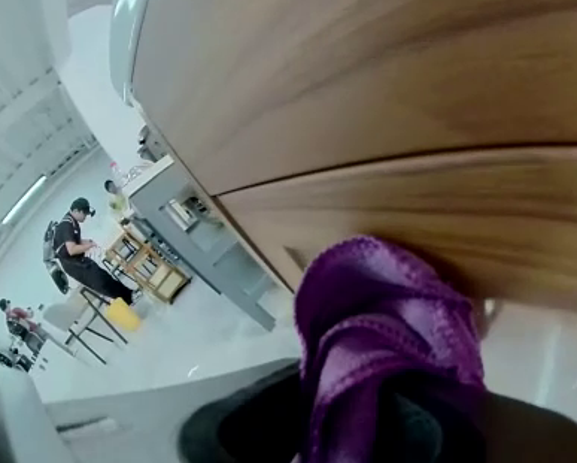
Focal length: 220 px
**Question:** Compare the depth of the purple cloth located at (388, 338) and the spot at (164, 299). Which is farther?
**Answer:** the spot at (164, 299)

**Question:** Distance of the spot at (236, 365) from the lens?
**Answer:** about 97.8 cm

**Question:** I'd like to know how much farther the spot at (140, 341) is than the spot at (212, 383) from where the camera is.
**Answer:** about 169.6 cm

**Question:** Find the distance between the spot at (456, 50) and the camera.
**Answer:** about 3.6 cm

